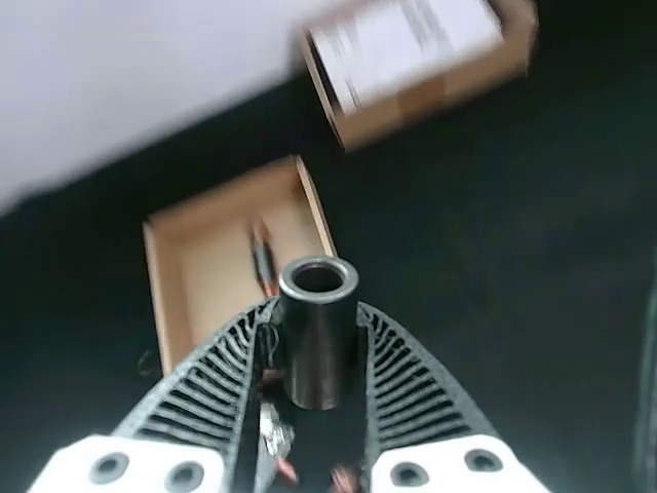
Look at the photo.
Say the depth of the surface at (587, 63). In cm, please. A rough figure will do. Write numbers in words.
forty centimetres
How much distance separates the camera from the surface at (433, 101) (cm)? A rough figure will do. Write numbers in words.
forty-two centimetres
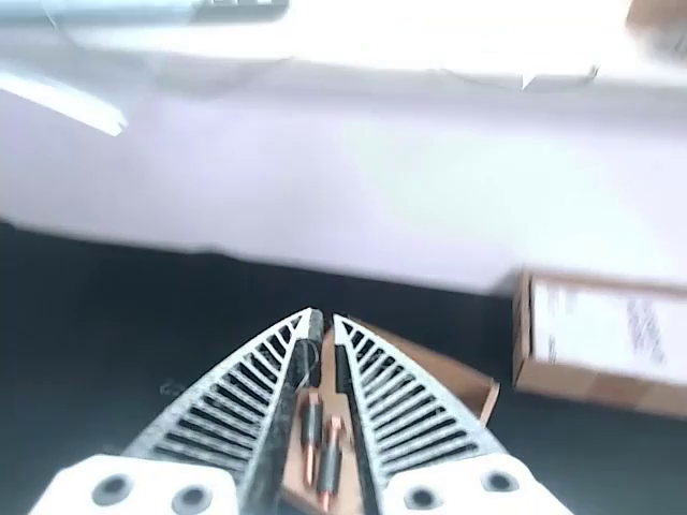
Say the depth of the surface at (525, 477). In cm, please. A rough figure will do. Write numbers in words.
eight centimetres
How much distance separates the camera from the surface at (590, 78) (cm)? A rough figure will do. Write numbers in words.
thirty-five centimetres
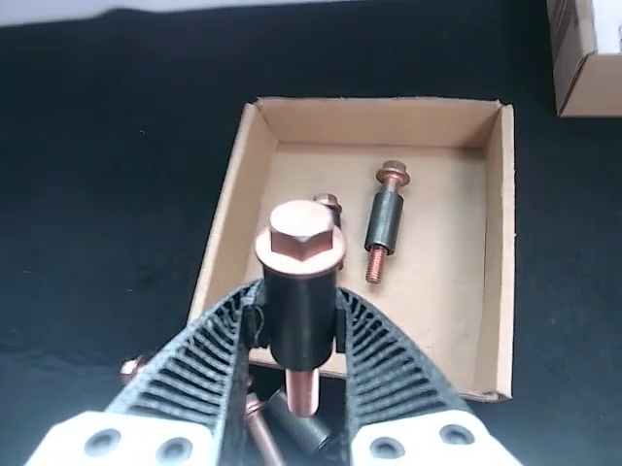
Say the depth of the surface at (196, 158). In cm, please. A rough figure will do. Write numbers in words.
thirty-one centimetres
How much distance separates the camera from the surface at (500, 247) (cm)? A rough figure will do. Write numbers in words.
twenty-two centimetres
